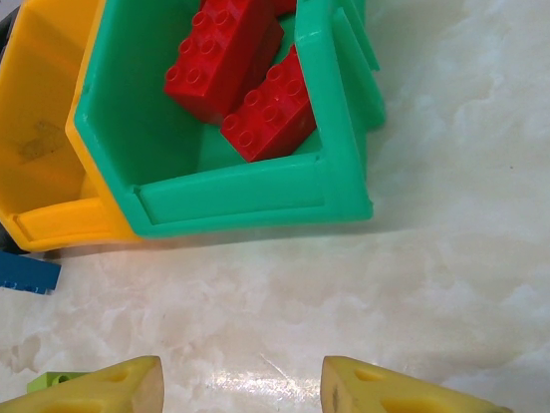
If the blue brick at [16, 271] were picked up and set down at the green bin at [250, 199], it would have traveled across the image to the right.
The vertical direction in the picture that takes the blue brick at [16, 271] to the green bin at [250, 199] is up.
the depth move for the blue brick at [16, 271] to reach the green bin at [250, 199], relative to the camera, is closer
